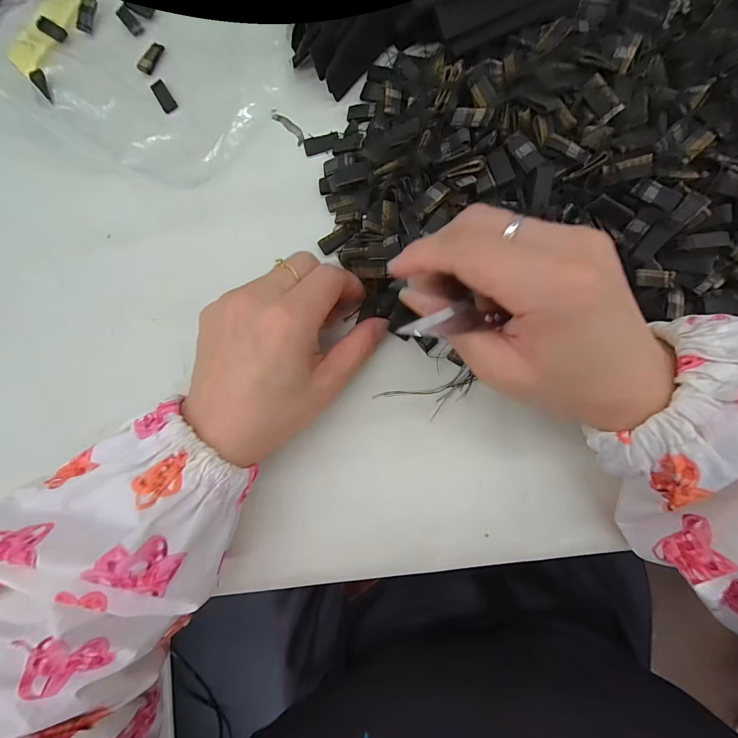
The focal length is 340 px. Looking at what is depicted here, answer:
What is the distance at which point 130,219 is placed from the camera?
24.6 centimetres

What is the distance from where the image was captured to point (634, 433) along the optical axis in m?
0.136

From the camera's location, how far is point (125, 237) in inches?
9.64

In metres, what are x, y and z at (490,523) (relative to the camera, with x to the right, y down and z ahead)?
(0.068, 0.087, 0.194)

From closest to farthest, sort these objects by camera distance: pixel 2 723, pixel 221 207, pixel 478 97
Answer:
pixel 2 723
pixel 478 97
pixel 221 207

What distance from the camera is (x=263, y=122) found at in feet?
0.789

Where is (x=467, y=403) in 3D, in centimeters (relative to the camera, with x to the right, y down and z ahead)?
(5.7, 2.0, 19.8)

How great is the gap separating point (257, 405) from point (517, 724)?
0.183 metres

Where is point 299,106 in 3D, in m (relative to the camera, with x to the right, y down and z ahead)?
(-0.048, -0.181, 0.237)

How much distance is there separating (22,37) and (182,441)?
351mm

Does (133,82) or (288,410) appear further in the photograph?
(133,82)

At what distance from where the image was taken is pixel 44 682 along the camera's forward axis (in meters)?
0.142

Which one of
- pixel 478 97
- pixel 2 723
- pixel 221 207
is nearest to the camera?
pixel 2 723

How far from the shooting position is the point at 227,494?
158 millimetres

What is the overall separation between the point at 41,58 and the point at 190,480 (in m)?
0.348

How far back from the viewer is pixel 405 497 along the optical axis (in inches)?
8.08

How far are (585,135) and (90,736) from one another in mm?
369

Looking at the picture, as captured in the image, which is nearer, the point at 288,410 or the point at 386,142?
the point at 288,410

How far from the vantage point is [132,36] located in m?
0.257

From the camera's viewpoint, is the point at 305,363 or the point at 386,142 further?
the point at 386,142

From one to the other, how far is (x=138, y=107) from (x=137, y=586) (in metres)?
0.307

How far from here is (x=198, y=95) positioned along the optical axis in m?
0.247

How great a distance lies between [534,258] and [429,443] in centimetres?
12.0
